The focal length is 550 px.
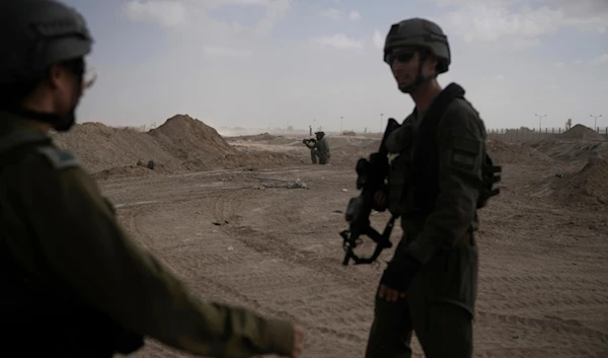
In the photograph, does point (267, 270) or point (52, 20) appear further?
point (267, 270)

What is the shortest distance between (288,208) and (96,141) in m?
14.3

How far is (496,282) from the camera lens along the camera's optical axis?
20.9ft

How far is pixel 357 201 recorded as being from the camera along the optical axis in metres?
3.04

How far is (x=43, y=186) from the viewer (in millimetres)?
1175

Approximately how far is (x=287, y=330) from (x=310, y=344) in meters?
3.24

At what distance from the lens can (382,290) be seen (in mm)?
2648

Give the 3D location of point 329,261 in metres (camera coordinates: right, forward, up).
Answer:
(0.34, 7.20, -1.07)

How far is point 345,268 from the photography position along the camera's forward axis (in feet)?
21.9

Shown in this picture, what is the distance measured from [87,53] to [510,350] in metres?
4.19

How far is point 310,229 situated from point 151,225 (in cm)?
276

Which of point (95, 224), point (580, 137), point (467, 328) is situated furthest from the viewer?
point (580, 137)

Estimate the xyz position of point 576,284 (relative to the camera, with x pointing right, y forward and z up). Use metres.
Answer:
(3.17, 6.42, -1.23)

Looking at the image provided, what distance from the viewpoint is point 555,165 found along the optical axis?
24.9 metres

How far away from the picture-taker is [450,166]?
248 centimetres

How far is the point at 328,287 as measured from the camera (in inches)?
239

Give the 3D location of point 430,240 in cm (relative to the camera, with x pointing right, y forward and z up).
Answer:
(57, 248, -28)

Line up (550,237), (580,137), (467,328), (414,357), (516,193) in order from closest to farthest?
(467,328), (414,357), (550,237), (516,193), (580,137)

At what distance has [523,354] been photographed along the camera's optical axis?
444 centimetres

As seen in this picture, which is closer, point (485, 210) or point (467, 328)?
point (467, 328)

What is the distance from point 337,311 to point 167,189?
1010 cm

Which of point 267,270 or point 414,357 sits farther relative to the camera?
point 267,270

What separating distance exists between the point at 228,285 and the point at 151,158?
1876cm
